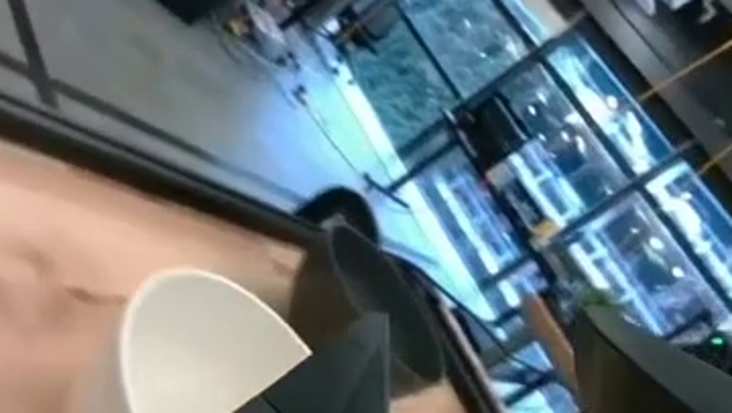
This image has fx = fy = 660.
Operator: Camera distance of point (245, 308)? Give it in metres. Tell me briefly.
Robot: Looks like 0.34 meters.
Operator: What's the distance from my viewpoint to point (387, 60)? Give it in metres. Tell me briefly.
Robot: I'd estimate 4.71 meters.
Operator: How far is point (236, 55) from me, looking through this camera? Give it in metres. Tell me briefly.
Robot: It's about 4.15 meters away.
Operator: If I drew a straight line from point (452, 78) to point (245, 308), how long would it be? Give it in metres. Tell me briefly.
Robot: About 4.30 meters apart.
Operator: What's the camera depth reading for point (602, 269)? Give it in metres. Tell me briefly.
Robot: Looks like 3.92 meters.
Operator: Is it the case that point (700, 257) lies farther from the camera than point (452, 78)?
Robot: no
Operator: Give me the depth of point (558, 51). Give it in metres. Tell me briefly.
Robot: It's about 4.26 meters away.
Operator: Distance between point (236, 55) and point (700, 257) please
Give it in metres. Tell me briefly.
Robot: Straight line: 3.04 meters.
